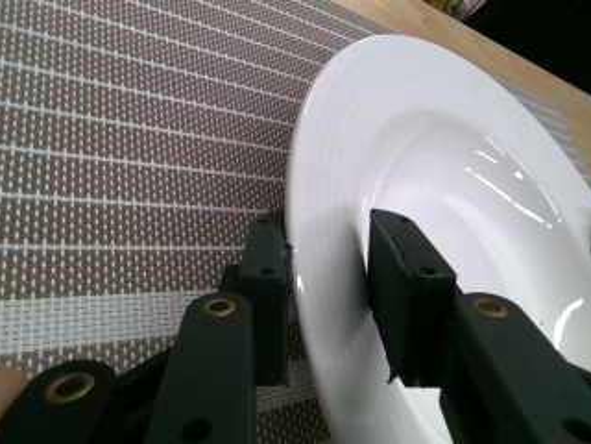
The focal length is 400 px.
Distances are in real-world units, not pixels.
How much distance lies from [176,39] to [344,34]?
0.101m

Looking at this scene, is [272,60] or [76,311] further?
[272,60]

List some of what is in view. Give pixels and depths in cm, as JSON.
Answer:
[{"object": "plate", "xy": [473, 185], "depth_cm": 19.0}, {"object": "placemat", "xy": [87, 139], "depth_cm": 11.0}]

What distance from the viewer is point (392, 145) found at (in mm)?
149

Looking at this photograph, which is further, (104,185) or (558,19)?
(558,19)

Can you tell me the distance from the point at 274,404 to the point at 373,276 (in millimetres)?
48

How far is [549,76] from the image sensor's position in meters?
0.394

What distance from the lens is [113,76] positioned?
0.400 feet

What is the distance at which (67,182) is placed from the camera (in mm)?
102

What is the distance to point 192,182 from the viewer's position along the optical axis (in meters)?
0.123

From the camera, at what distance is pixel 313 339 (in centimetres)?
7.2

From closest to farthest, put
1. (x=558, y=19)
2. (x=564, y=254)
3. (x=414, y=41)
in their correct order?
1. (x=414, y=41)
2. (x=564, y=254)
3. (x=558, y=19)

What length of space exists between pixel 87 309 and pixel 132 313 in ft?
0.033

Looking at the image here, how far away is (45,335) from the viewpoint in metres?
0.087

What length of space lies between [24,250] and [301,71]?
0.423 ft

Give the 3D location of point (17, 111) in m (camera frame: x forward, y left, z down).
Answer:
(0.102, 0.072, -0.028)

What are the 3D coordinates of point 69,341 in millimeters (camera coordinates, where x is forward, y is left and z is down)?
(89, 51, 27)

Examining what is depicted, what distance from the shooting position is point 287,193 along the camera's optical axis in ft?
0.273
